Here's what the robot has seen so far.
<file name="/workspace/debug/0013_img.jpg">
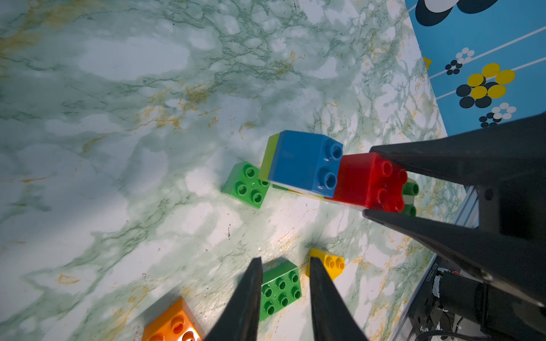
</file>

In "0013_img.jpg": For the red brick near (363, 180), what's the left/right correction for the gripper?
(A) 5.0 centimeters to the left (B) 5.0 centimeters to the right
(B) 5.0 centimeters to the right
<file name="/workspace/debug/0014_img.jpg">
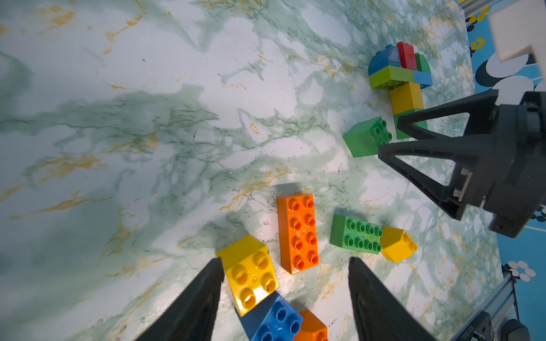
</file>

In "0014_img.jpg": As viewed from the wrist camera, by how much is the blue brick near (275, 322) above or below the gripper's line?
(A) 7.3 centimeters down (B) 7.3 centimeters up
(A) 7.3 centimeters down
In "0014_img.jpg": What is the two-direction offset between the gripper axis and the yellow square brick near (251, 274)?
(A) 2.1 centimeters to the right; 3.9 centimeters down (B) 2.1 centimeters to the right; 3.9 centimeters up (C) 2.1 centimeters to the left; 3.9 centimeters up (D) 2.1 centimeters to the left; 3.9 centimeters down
(D) 2.1 centimeters to the left; 3.9 centimeters down
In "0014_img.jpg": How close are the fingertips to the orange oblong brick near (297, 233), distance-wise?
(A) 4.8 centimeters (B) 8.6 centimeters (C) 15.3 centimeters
(B) 8.6 centimeters
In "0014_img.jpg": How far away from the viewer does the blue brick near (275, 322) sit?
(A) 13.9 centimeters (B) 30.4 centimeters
(A) 13.9 centimeters
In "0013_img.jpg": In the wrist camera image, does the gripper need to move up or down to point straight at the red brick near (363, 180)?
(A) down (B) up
(B) up
